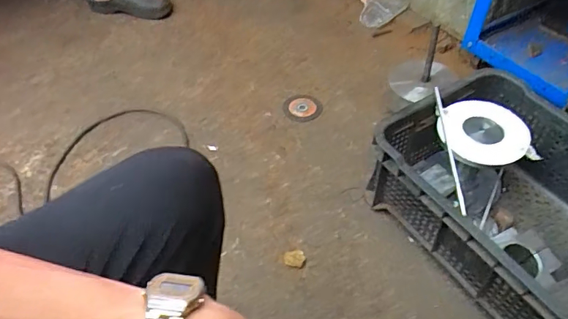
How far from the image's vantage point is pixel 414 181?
0.788m

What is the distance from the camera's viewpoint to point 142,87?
4.103 feet

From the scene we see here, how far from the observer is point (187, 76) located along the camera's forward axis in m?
1.252

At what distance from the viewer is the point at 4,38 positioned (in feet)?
4.583

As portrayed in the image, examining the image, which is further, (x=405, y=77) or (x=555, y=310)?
(x=405, y=77)

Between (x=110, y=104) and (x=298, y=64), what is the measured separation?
54.4 centimetres

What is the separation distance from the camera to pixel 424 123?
89.9 cm

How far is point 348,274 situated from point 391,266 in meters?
0.084

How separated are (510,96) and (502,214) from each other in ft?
0.805

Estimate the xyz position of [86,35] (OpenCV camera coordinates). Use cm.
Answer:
(-62.2, -39.0, 143.6)

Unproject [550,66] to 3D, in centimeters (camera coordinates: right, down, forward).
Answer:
(69.5, -24.4, 119.5)

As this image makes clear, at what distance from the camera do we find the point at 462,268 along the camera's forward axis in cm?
79.9

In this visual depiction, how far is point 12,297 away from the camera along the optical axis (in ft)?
0.904

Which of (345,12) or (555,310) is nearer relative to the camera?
(555,310)

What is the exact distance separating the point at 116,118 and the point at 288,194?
1.551ft

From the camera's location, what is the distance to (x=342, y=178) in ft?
3.308

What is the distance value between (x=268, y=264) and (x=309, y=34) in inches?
31.29

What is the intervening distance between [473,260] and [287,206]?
37.4cm

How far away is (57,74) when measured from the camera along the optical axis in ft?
4.349

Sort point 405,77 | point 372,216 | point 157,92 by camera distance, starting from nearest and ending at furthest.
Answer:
1. point 372,216
2. point 405,77
3. point 157,92

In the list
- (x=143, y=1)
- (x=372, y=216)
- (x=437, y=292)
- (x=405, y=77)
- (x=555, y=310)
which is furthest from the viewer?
(x=143, y=1)

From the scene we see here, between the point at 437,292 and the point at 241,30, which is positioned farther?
the point at 241,30

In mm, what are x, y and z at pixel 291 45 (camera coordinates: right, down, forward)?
(23, -340, 1365)
